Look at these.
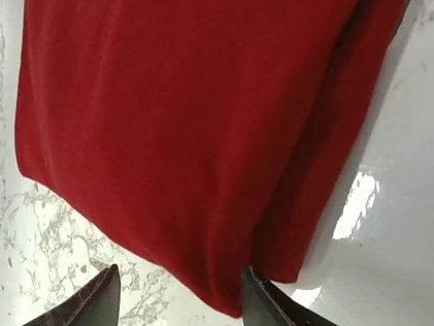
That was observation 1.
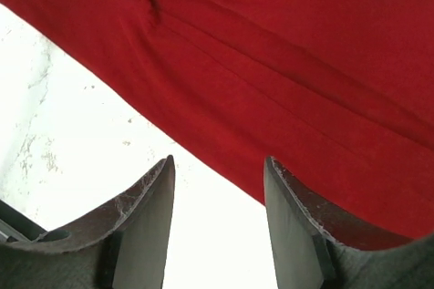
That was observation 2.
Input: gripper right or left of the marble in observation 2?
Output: right
